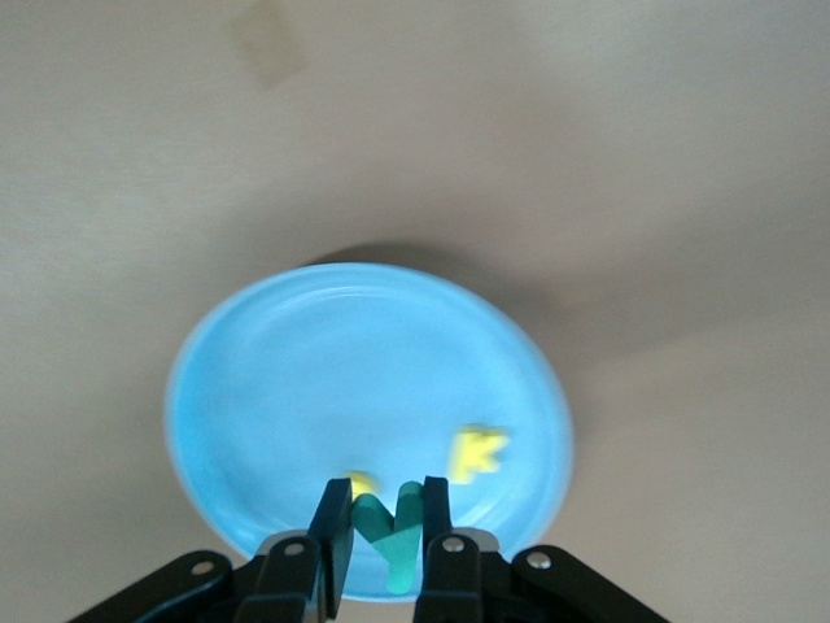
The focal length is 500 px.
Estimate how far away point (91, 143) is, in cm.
22.9
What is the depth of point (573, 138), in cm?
21.3
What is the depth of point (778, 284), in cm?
22.8
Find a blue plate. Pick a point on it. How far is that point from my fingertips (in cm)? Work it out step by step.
Where the fingertips would meet: at (387, 507), depth ≈ 16.4 cm
Blue plate: at (332, 370), depth ≈ 25.7 cm
Forward = object depth − fingertip depth = 25.7 − 16.4 = 9.3 cm
Right of the fingertips ≈ -3.4 cm
Down from the fingertips ≈ -3.5 cm
Straight-line distance = √(forward² + right² + down²) = √(9.3² + (-3.4)² + (-3.5)²) = 10.5 cm
